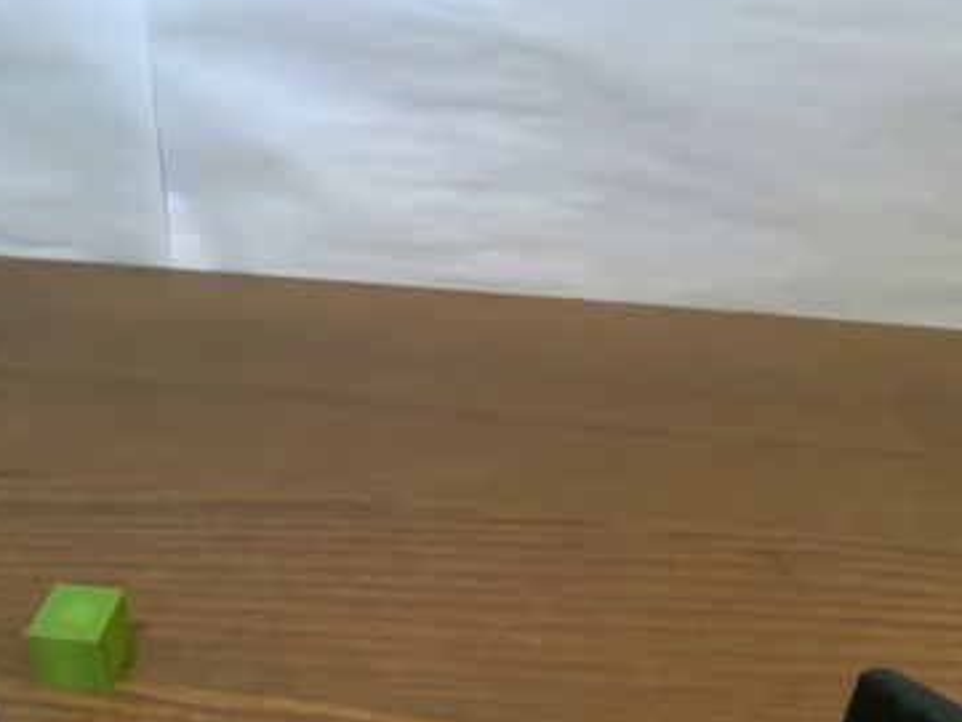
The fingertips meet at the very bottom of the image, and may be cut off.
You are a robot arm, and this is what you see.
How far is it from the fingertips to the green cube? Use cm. 23.5 centimetres
